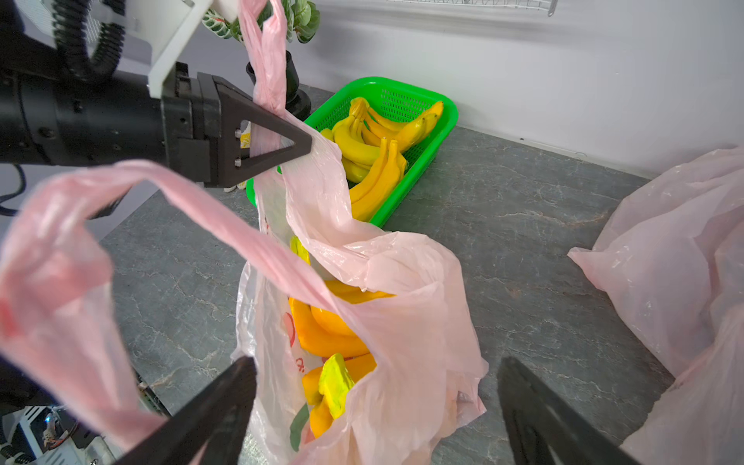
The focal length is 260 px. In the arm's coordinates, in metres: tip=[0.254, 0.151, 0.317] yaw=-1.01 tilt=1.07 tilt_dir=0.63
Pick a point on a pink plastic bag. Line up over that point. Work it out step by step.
Pink plastic bag: pixel (665, 259)
Spot straight below the gripper: (406, 406)
Offset right in the picture: about 0.310 m
Offset up in the picture: about 0.130 m
Picture right, in the arm's axes = (cos(yaw), sin(yaw)) = (cos(-1.01), sin(-1.01)) = (0.532, -0.847)
Picture up, in the arm's axes = (-sin(yaw), cos(yaw)) = (0.847, 0.532)
Move = offset right * picture right + offset up * picture up = 0.310 * (0.532, -0.847) + 0.130 * (0.847, 0.532) = (0.275, -0.193) m
Target = tip + move = (0.254, 0.151) + (0.275, -0.193) = (0.529, -0.042) m
Length of the move = sqrt(0.275^2 + (-0.193)^2) = 0.336 m
Lined up to begin with (within 0.02 m)? 0.336 >= 0.02, so no
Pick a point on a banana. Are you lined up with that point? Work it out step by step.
Banana: pixel (362, 188)
Spot straight below the gripper: (406, 406)
Offset right in the picture: about -0.048 m
Offset up in the picture: about 0.276 m
Picture right, in the arm's axes = (cos(yaw), sin(yaw)) = (cos(-1.01), sin(-1.01)) = (0.532, -0.847)
Picture up, in the arm's axes = (-sin(yaw), cos(yaw)) = (0.847, 0.532)
Move = offset right * picture right + offset up * picture up = -0.048 * (0.532, -0.847) + 0.276 * (0.847, 0.532) = (0.208, 0.187) m
Target = tip + move = (0.254, 0.151) + (0.208, 0.187) = (0.462, 0.338) m
Length of the move = sqrt(0.208^2 + 0.187^2) = 0.280 m
Lined up (within 0.02 m)? 0.280 >= 0.02, so no
